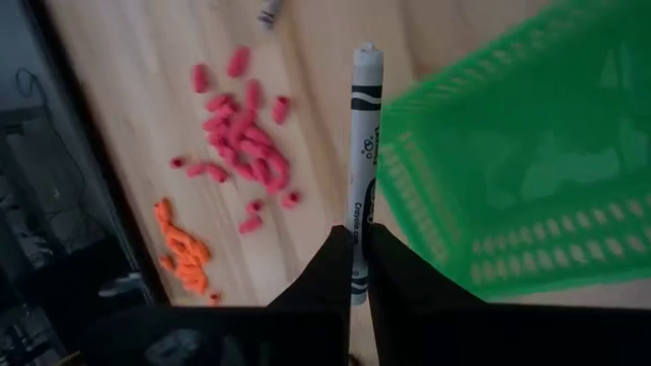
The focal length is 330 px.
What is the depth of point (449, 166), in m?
0.209
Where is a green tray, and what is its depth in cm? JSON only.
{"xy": [514, 172], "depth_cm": 19.3}
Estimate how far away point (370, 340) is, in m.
0.292
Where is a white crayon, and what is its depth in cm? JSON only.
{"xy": [369, 57], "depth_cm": 8.2}
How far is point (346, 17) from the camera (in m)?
0.213
